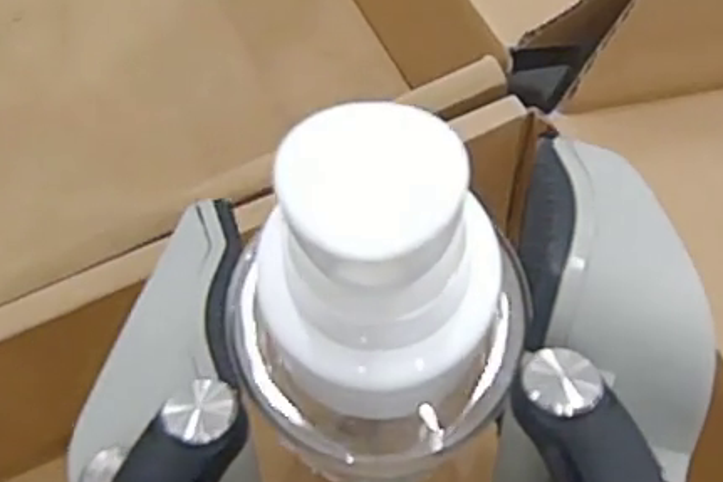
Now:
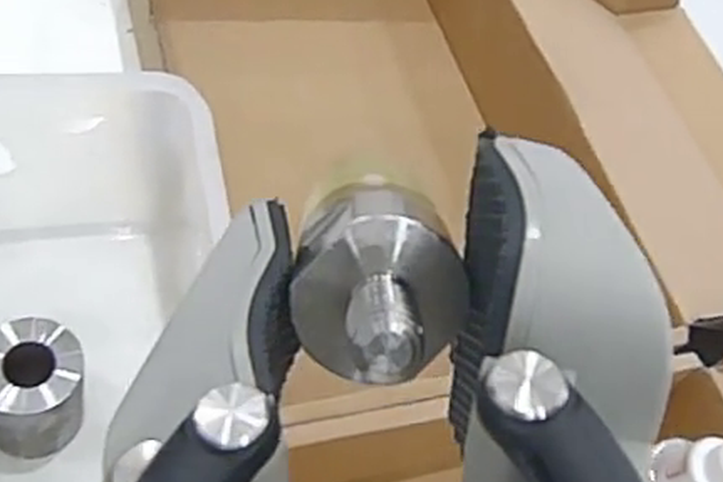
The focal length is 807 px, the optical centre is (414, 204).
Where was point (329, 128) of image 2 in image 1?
out of view
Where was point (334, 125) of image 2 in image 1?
out of view
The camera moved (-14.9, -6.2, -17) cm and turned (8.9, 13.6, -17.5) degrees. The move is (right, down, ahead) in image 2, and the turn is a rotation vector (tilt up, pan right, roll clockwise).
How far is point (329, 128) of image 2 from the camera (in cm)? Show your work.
Match in image 1: out of view, so can't triangulate
Depth by eye ≈ 46.8 cm
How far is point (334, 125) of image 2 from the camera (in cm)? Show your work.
Match in image 1: out of view, so can't triangulate
Depth by eye ≈ 47.1 cm
